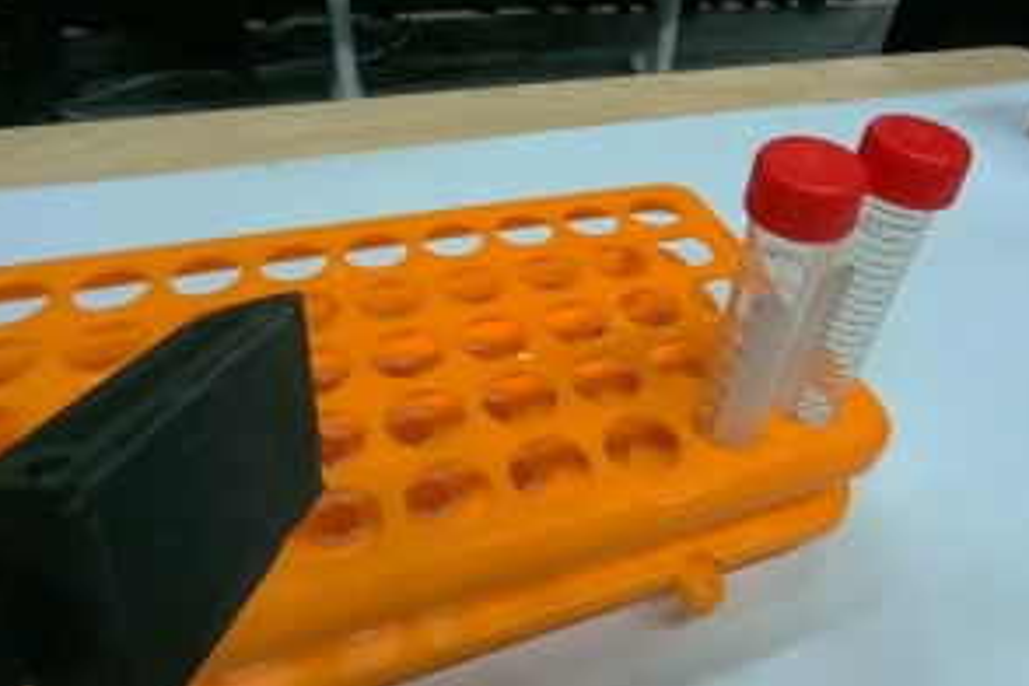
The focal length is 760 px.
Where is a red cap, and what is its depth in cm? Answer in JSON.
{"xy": [810, 176], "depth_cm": 13.4}
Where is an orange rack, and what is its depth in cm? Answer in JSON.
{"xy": [530, 502], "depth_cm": 16.1}
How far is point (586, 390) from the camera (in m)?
0.192
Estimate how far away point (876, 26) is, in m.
2.507
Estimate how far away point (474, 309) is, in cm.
20.5
